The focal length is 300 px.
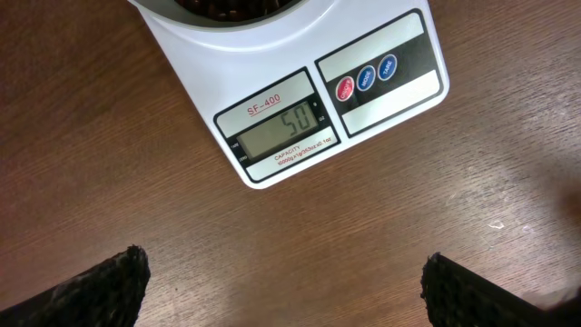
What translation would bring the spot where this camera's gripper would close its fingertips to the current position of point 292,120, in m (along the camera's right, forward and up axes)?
(0.002, 0.099, 0.063)

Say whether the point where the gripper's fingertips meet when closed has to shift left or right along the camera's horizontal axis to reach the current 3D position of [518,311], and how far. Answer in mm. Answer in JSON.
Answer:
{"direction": "right", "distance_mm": 50}

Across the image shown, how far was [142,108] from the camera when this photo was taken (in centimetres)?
21.2

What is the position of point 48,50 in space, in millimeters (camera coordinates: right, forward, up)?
(-168, 202, 79)

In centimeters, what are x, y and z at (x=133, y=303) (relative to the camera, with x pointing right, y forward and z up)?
(-5.0, 9.2, -4.4)

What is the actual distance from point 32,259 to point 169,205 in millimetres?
134

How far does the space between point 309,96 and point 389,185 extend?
0.311 ft

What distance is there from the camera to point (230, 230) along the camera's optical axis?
0.238m

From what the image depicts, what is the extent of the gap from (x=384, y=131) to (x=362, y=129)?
2.5cm

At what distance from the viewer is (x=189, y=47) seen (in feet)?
0.580

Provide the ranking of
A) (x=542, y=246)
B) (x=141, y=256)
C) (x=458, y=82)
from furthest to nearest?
(x=542, y=246), (x=458, y=82), (x=141, y=256)

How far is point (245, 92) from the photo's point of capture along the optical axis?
18.6 centimetres

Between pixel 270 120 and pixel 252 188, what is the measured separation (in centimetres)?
6.0

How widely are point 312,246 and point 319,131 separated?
0.099m

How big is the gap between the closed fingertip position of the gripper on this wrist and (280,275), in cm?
16.5

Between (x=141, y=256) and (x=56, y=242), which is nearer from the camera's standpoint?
(x=141, y=256)

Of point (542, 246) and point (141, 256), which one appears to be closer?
point (141, 256)

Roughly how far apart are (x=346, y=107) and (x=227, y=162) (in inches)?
3.77

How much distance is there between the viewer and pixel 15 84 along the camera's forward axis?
209 millimetres

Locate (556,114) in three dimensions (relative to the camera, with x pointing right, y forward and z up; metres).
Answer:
(0.189, 0.209, 0.035)

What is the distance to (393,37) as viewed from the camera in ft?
0.581

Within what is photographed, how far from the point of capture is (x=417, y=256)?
24.1 centimetres

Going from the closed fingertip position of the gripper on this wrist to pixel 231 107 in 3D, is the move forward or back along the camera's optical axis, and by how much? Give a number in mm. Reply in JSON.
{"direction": "forward", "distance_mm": 94}

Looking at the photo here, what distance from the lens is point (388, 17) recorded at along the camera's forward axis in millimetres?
173

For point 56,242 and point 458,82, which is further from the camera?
point 56,242

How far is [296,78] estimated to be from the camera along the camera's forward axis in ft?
0.604

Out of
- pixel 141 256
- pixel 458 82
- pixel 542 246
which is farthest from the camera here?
pixel 542 246
